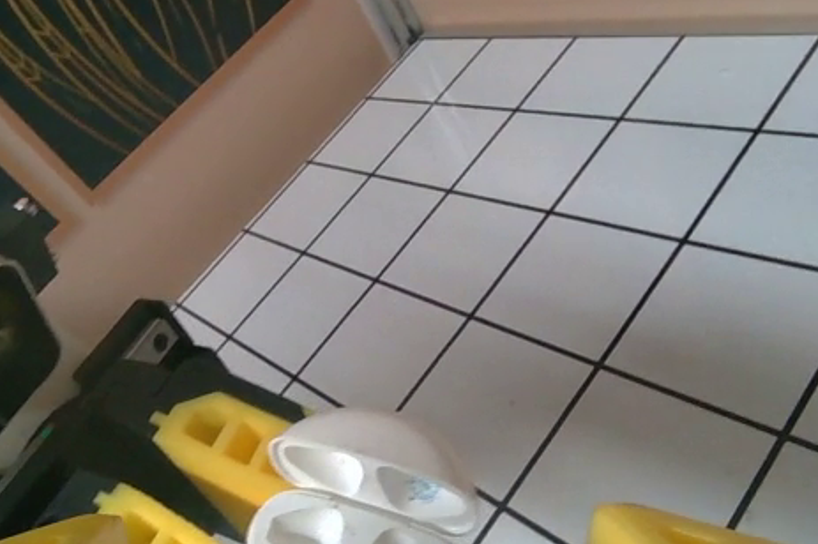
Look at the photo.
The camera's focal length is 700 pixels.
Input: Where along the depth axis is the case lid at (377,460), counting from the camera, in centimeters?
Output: 14.2cm
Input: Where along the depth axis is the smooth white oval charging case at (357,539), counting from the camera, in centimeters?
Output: 14.5cm
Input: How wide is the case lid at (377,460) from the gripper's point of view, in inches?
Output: 0.8in
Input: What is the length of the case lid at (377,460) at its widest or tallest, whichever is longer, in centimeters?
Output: 4.1cm
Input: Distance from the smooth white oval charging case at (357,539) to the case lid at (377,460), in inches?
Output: 0.7in
